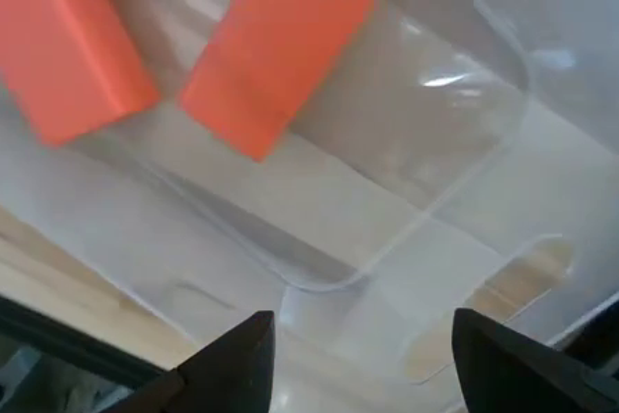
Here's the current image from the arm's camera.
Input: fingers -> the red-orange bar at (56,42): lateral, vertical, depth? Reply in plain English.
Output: Travel 8.4 cm to the left, 6.6 cm up and 3.6 cm forward.
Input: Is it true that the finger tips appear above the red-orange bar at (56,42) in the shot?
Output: No.
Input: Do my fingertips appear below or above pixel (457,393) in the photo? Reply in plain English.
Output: The fingertips appear above pixel (457,393) in the photo.
